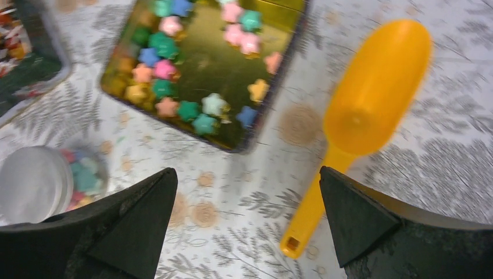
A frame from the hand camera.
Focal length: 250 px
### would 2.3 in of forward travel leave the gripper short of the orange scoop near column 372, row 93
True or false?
True

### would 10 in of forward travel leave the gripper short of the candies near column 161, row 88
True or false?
False

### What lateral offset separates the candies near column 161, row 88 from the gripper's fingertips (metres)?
Left: 0.099 m

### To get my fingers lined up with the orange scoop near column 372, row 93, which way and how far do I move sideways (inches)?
Right: 4.3 in

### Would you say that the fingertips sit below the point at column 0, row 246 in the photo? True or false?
False

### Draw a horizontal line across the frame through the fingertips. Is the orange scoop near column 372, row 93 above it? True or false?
True

